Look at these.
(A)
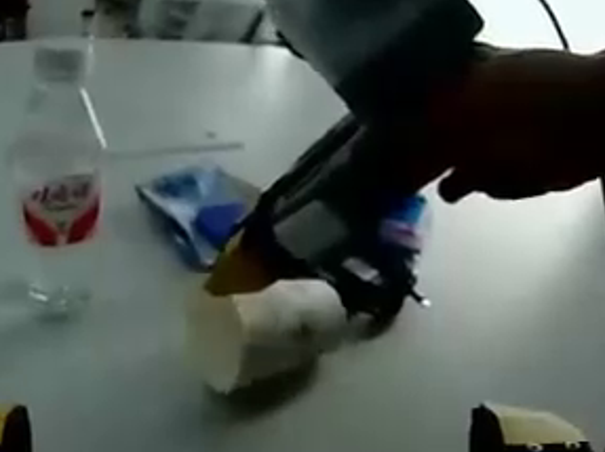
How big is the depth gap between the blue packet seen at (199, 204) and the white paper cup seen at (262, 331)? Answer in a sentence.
The additional distance from the camera to the blue packet seen at (199, 204), beyond the white paper cup seen at (262, 331), is 17.3 cm.

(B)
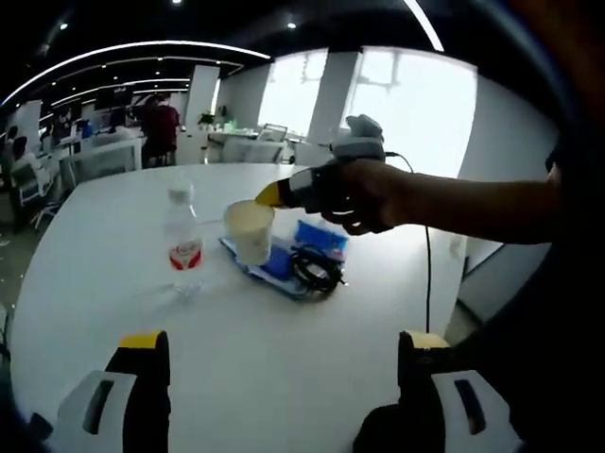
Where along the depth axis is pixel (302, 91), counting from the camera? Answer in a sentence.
Pixel (302, 91) has a depth from the camera of 287.3 cm.

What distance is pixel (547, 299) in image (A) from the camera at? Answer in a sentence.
Pixel (547, 299) in image (A) is at a depth of 44.7 cm.

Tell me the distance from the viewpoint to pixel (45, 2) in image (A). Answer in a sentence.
In camera coordinates, pixel (45, 2) in image (A) has a depth of 266.2 cm.

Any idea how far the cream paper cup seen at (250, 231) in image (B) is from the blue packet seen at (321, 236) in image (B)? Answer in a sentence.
The segment joining the cream paper cup seen at (250, 231) in image (B) and the blue packet seen at (321, 236) in image (B) has a length of 24.9 cm.

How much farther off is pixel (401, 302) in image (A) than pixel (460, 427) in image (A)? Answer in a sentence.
Along the optical axis, pixel (401, 302) in image (A) is offset behind pixel (460, 427) in image (A) by 9.0 cm.

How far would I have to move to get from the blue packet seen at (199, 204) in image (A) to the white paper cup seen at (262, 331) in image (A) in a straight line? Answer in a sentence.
distance from the blue packet seen at (199, 204) in image (A) to the white paper cup seen at (262, 331) in image (A) is roughly 20.5 cm

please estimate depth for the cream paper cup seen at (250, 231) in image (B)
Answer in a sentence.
From the lens, the cream paper cup seen at (250, 231) in image (B) is about 27.0 cm away.

